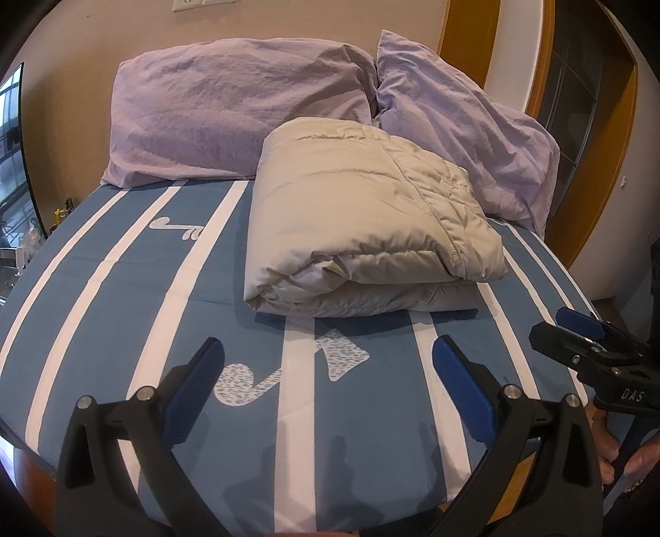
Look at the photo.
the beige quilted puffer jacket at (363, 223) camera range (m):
0.187
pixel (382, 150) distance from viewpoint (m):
0.275
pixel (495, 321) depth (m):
0.275
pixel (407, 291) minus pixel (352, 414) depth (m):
0.063
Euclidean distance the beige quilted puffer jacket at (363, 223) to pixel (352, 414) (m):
0.150
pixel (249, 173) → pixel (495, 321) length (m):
0.482
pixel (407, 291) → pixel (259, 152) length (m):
0.362
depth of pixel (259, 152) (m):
0.421
